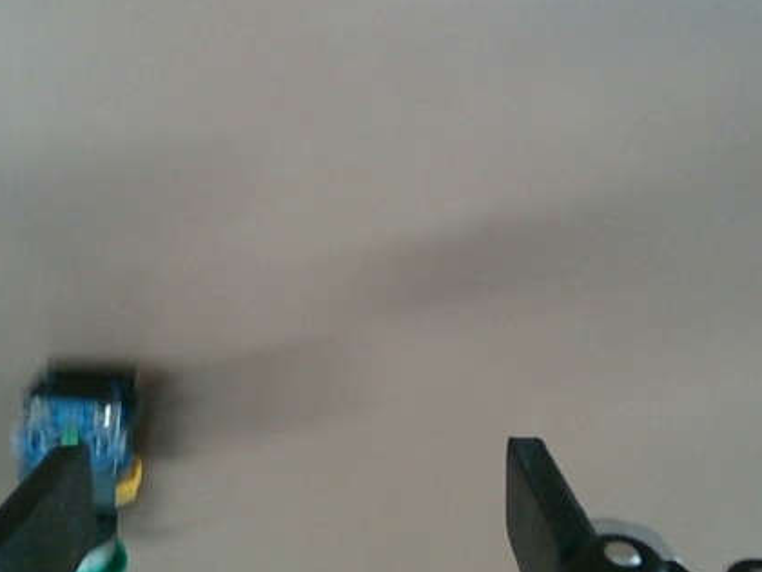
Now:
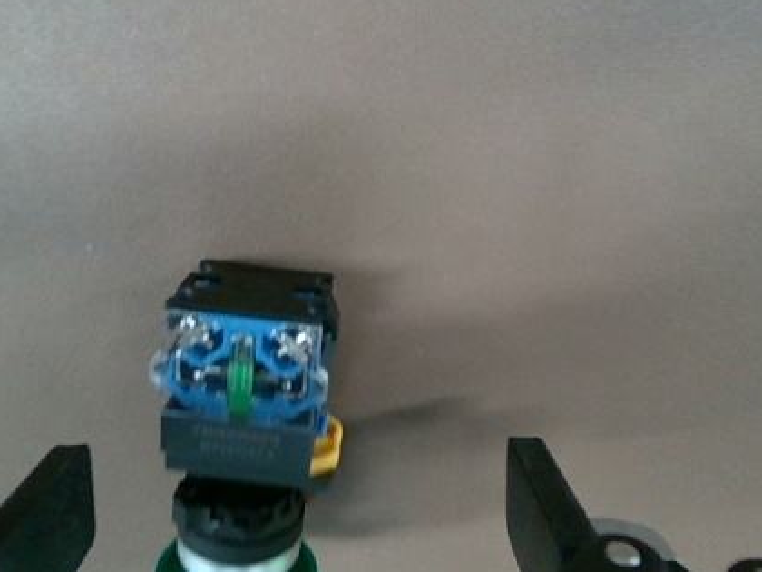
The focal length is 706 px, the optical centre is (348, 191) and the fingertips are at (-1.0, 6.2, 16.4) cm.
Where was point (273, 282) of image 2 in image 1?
[93, 374]
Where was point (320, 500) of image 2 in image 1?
[128, 515]
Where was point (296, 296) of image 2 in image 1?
[107, 383]
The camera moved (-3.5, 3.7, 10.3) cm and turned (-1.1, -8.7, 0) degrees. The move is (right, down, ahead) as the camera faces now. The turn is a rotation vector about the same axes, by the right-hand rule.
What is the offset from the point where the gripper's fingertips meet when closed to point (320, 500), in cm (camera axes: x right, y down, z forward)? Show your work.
Match in image 1: (128, 515)
Lens distortion: small
With the camera's turn undone = (128, 515) rotated by (1.1, 8.7, 0) degrees = (242, 488)
Parallax in x = 242 - 320 = -78 px
Pixels from centre = 242 - 348 = -106 px
Depth = (focal length * move right - pixels from centre * move ahead) / parallax = (706 * (-3.5) - (-106) * 10.3) / (-78) = (-2471 - (-1091.8)) / (-78) = -1379.2 / (-78) = 17.7 cm
Right of the camera = (x - centre x) * depth / focal length = (320 - 348) * 17.7 / 706 = -0.7 cm
Down from the camera = (y - centre y) * depth / focal length = (500 - 191) * 17.7 / 706 = 7.7 cm
Offset = (right, down, depth) - fingertips = (-0.7, 7.7, 17.7) - (-1.0, 6.2, 16.4) = (0.3, 1.5, 1.3) cm
Would closing now pinch that exact spot? maybe
